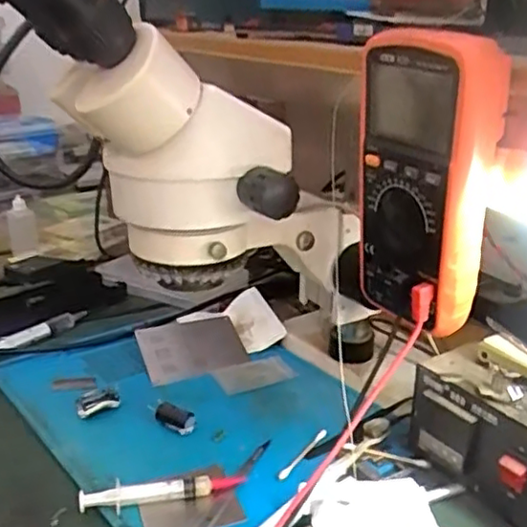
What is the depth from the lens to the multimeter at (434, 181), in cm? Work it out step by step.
Edges: (466, 33), (436, 337)
Actual size across the line of sight ≈ 19.4 cm
Size in pixels = √((466 - 436)² + (337 - 33)²) = 305 px
Focal length ≈ 650 px
Depth = focal length · actual size / size in pixels = 650 · 19.4 / 305 = 41.3 cm
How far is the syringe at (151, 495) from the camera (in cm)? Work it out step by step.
Edges: (78, 503), (245, 478)
Actual size across the line of sight ≈ 12.1 cm
Size in pixels = √((245 - 78)² + (503 - 478)²) = 169 px
Depth = focal length · actual size / size in pixels = 650 · 12.1 / 169 = 46.5 cm
